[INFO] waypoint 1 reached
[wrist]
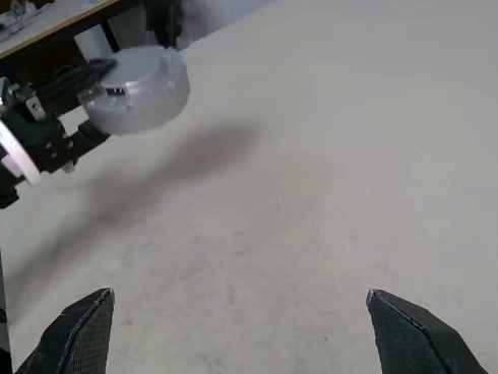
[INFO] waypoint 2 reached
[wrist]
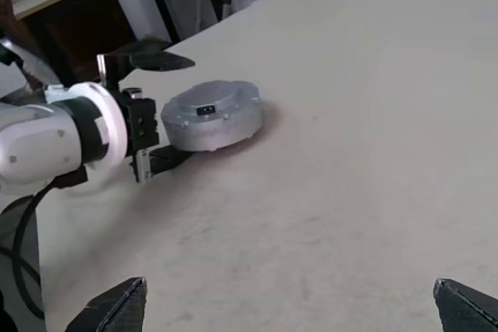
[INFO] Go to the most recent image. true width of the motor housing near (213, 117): 84 mm
